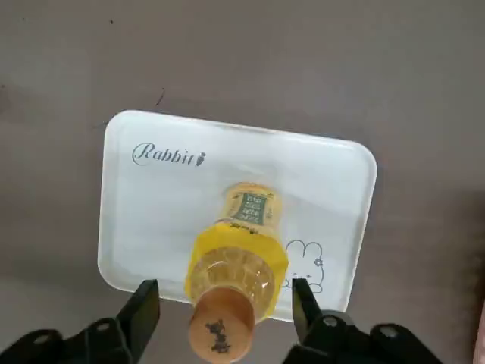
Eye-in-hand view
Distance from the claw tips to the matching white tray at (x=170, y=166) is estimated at 22 centimeters.
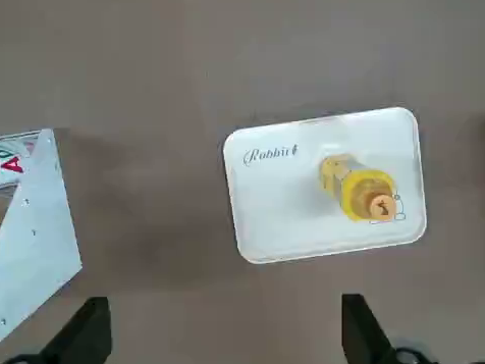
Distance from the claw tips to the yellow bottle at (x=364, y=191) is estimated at 32 centimeters.
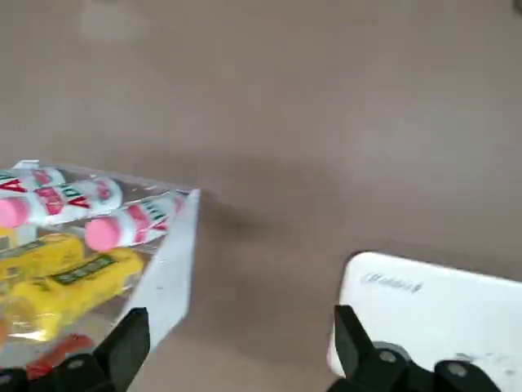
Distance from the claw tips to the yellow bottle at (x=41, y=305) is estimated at 27 centimeters.
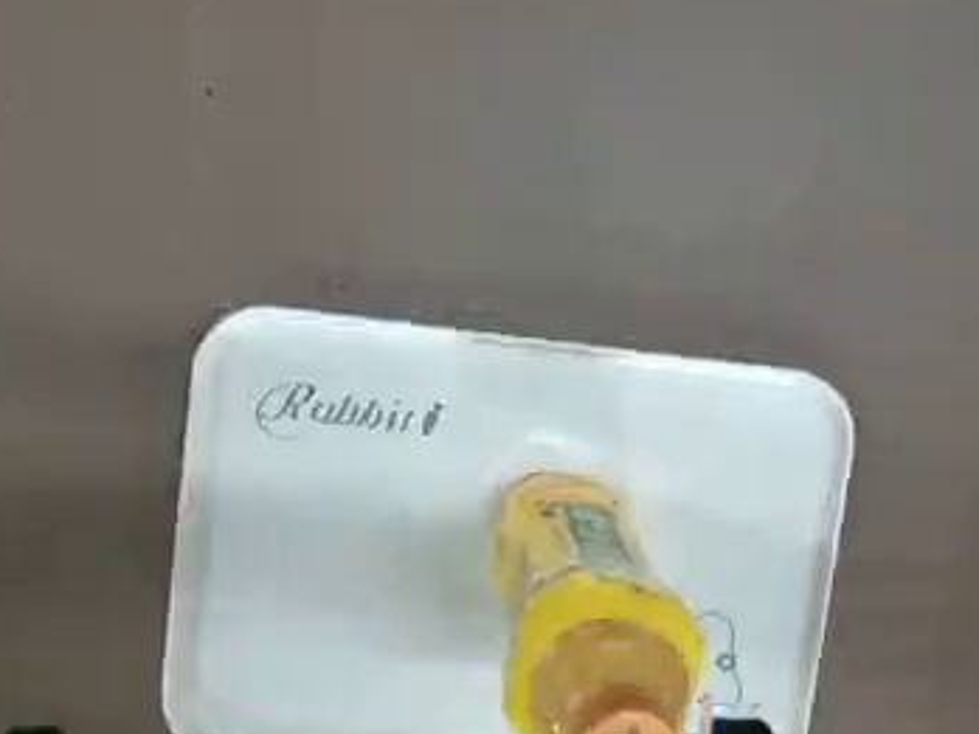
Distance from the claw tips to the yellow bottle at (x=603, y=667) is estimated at 18 centimeters.
